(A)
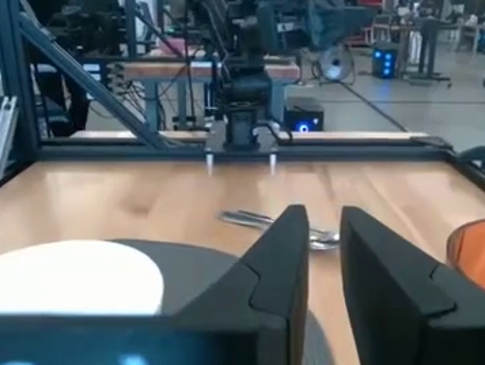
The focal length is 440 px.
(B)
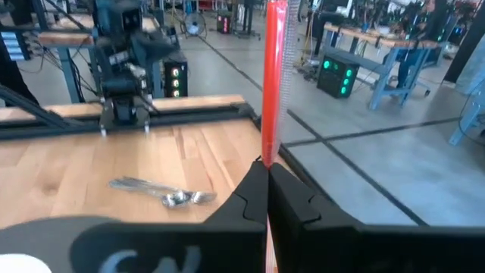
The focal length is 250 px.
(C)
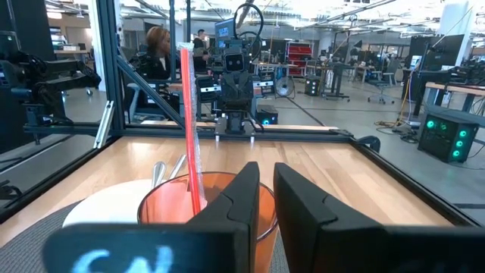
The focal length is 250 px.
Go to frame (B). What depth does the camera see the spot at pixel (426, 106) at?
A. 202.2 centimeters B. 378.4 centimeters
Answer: B
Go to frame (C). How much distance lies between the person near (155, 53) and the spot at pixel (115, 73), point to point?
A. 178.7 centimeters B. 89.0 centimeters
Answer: A
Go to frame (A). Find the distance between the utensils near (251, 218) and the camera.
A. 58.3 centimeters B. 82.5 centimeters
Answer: A
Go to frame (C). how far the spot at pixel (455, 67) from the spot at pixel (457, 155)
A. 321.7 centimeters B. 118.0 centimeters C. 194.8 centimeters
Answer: B
